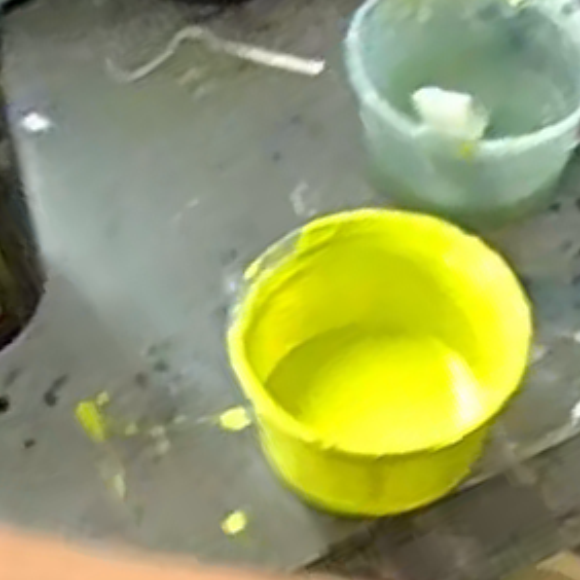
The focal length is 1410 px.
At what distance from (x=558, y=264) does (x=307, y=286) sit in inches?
5.34

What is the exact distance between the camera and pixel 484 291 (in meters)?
0.587

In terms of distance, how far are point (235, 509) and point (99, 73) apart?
0.265 meters

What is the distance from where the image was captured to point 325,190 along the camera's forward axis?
0.697 metres

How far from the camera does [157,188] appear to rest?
0.703 metres

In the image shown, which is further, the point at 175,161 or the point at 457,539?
the point at 175,161

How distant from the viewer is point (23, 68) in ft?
2.422

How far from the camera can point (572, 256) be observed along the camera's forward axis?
2.196ft

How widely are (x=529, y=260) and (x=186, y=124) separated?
7.47 inches

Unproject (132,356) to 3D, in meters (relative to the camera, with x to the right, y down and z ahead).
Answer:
(-0.070, 0.030, 0.629)

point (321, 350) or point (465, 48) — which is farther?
point (465, 48)

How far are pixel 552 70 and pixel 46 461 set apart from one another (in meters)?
0.311

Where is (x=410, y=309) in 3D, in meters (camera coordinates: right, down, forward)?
(0.053, 0.009, 0.621)

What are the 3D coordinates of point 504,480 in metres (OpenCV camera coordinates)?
(0.099, 0.088, 0.648)

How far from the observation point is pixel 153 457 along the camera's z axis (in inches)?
23.70

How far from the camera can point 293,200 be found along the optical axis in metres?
0.687

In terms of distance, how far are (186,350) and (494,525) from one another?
0.162 meters

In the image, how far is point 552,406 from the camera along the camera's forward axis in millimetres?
615

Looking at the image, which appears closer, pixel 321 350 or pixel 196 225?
pixel 321 350

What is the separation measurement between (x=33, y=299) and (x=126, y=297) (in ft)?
0.142

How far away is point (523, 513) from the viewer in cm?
64.5
